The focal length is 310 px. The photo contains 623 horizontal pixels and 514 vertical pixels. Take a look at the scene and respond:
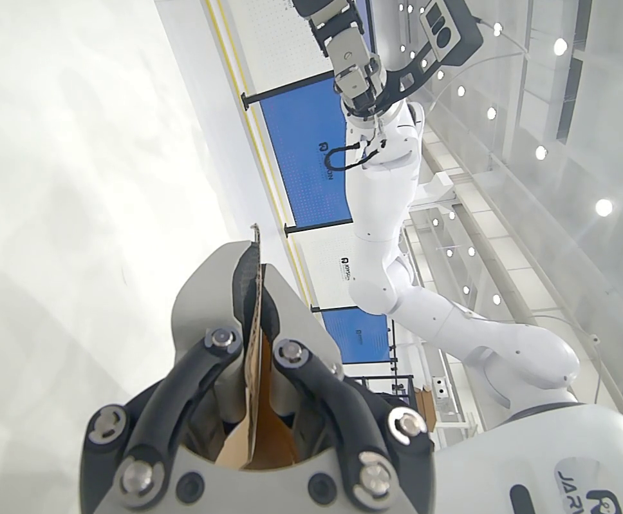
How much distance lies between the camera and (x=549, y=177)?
466.6cm

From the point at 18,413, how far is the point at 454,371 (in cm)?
565.6

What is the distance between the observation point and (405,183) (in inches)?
19.04

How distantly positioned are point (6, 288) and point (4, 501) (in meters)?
0.142

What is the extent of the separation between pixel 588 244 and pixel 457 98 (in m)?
3.387

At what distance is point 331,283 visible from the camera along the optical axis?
3.965 meters

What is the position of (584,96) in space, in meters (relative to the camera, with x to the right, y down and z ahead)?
(3.166, -1.852, 3.882)

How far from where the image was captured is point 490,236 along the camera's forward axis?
556.3cm

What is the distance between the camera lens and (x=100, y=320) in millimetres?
260

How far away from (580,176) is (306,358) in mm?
5394

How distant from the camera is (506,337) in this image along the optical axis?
54.4 cm

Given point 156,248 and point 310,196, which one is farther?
point 310,196

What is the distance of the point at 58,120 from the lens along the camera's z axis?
0.241m

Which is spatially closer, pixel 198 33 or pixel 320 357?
pixel 320 357

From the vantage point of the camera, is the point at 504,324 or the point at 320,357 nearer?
the point at 320,357

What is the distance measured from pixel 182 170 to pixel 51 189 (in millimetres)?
241

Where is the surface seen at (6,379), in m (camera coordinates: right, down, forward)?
(-0.206, 0.083, 0.169)

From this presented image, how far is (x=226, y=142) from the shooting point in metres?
2.266

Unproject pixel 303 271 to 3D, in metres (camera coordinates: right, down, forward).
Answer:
(-0.106, 0.184, 3.950)

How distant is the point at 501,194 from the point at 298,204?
394.4cm

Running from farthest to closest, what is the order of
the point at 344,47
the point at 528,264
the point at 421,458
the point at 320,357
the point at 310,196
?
1. the point at 528,264
2. the point at 310,196
3. the point at 344,47
4. the point at 320,357
5. the point at 421,458

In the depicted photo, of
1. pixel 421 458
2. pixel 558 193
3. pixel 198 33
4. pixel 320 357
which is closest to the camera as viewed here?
pixel 421 458

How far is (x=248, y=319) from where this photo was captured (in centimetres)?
10.9
